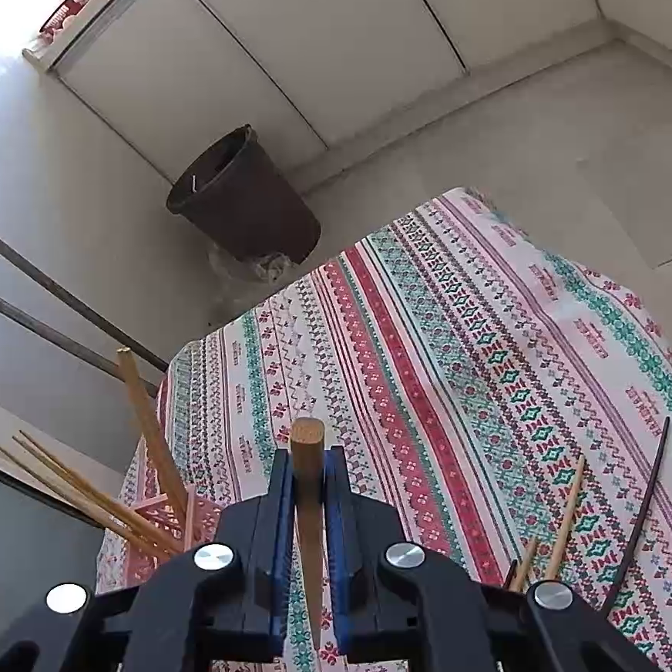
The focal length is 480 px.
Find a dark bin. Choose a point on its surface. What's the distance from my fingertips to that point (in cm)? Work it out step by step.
Where the fingertips would meet: pixel (313, 480), depth ≈ 12.9 cm
Dark bin: pixel (233, 193), depth ≈ 93.0 cm
Forward = object depth − fingertip depth = 93.0 − 12.9 = 80.1 cm
Right of the fingertips ≈ -15.6 cm
Down from the fingertips ≈ -35.6 cm
Straight-line distance = √(forward² + right² + down²) = √(80.1² + (-15.6)² + (-35.6)²) = 89.0 cm
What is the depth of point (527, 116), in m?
0.90
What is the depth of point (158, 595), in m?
0.07
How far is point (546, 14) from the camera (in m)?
0.81
